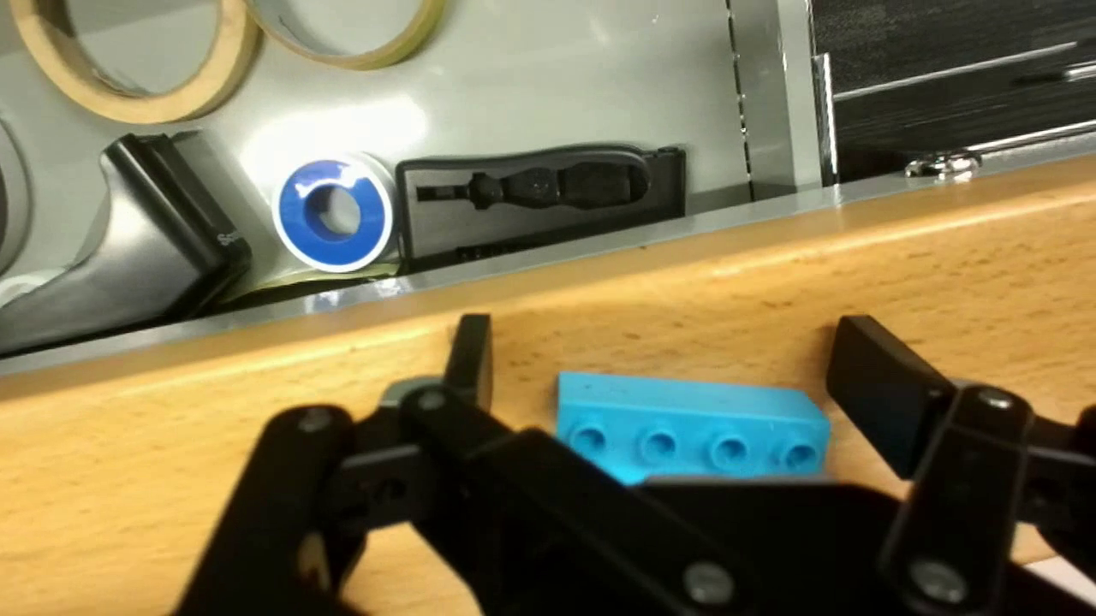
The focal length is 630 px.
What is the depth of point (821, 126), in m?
0.270
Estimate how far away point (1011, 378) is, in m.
0.161
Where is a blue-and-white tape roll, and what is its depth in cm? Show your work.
Position in the image: (336, 253)
Opposite edges: (273, 213), (392, 213)
Size in the image = 392 - 273 = 119 px
Actual size ≈ 5.5 cm
Depth = focal length * actual size / size in the image = 630 * 5.5 / 119 = 29.1 cm
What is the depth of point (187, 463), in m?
0.162
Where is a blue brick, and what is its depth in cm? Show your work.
Position in the image: (652, 426)
Opposite edges: (557, 424), (826, 445)
Size in the image = sqrt((826 - 557)^2 + (445 - 424)^2) = 270 px
Actual size ≈ 6.2 cm
Depth = focal length * actual size / size in the image = 630 * 6.2 / 270 = 14.5 cm
